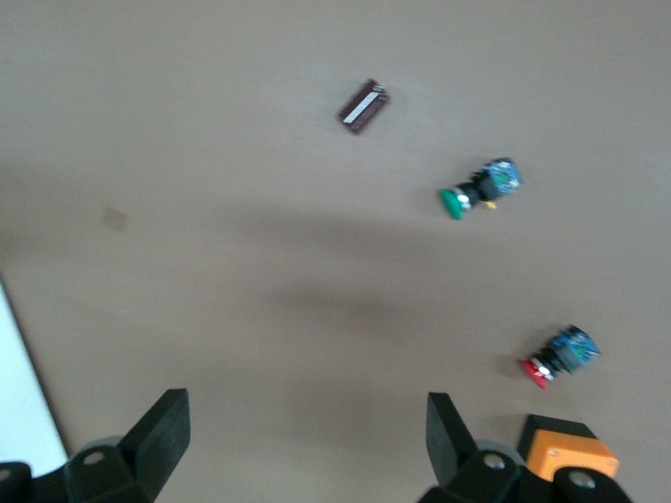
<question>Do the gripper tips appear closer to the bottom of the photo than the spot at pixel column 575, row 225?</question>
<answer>Yes.</answer>
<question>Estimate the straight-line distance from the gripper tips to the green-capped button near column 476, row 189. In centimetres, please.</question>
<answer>It's 33.2 cm.</answer>
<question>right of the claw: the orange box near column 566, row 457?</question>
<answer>yes</answer>
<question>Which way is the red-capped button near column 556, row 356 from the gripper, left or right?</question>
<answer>Confirmed: right.</answer>
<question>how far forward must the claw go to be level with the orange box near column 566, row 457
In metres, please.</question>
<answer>0.261 m in the pointing direction.</answer>
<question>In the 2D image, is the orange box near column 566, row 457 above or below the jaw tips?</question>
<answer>In the 2D image, the orange box near column 566, row 457 is below the jaw tips.</answer>
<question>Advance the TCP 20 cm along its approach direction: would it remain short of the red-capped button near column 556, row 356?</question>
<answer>yes</answer>
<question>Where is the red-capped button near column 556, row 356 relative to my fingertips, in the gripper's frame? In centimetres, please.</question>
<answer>It's 26.7 cm to the right, 9.5 cm down and 29.2 cm forward in the gripper's frame.</answer>
